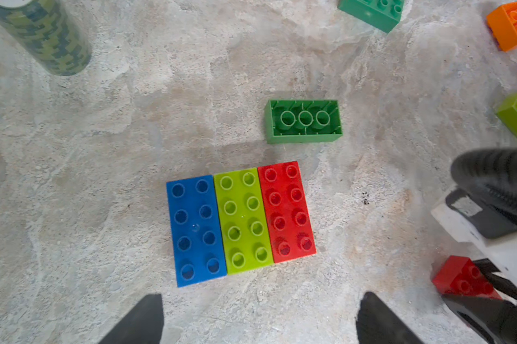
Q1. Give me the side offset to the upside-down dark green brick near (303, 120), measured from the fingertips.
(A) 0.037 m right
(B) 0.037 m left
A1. (A) 0.037 m right

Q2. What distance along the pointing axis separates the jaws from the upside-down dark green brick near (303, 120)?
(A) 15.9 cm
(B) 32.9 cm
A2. (A) 15.9 cm

